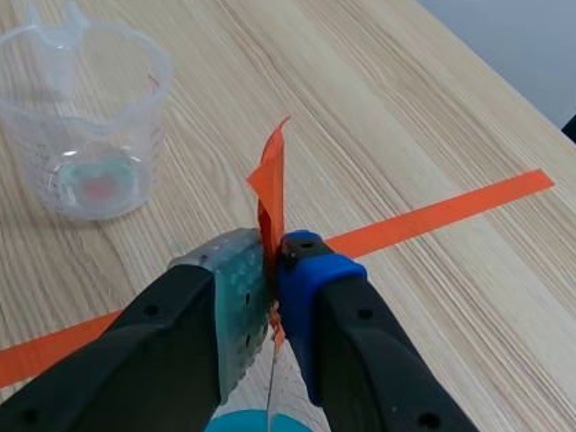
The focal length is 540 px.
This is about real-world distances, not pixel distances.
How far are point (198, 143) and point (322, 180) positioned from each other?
0.092 meters

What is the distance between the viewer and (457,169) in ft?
1.374

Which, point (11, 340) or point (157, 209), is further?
point (157, 209)

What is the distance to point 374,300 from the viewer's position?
0.311 ft

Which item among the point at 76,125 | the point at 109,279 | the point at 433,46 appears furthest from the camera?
the point at 433,46

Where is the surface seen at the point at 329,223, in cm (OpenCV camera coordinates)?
(2.8, 0.5, 36.1)

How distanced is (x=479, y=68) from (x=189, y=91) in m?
0.287

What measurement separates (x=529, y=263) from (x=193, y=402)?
328 mm

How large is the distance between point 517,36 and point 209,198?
0.764m

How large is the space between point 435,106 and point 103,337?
435 millimetres

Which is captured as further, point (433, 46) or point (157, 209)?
point (433, 46)

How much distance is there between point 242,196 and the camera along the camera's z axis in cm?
36.4

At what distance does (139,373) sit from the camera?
7.7 cm

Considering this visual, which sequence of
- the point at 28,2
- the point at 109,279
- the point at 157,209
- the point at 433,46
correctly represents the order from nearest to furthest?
the point at 109,279 < the point at 157,209 < the point at 28,2 < the point at 433,46

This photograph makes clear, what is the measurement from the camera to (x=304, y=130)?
1.377ft

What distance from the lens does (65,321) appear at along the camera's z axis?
287mm

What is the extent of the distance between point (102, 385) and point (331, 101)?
15.83 inches

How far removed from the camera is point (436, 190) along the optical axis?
1.309 ft

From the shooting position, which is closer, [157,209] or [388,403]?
[388,403]

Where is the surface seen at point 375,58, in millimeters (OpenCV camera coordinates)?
(82, -147, 504)

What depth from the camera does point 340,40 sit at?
1.686 feet

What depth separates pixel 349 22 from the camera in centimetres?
53.8

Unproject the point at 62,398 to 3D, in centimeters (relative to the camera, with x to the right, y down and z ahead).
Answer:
(-2.8, 2.3, 6.7)
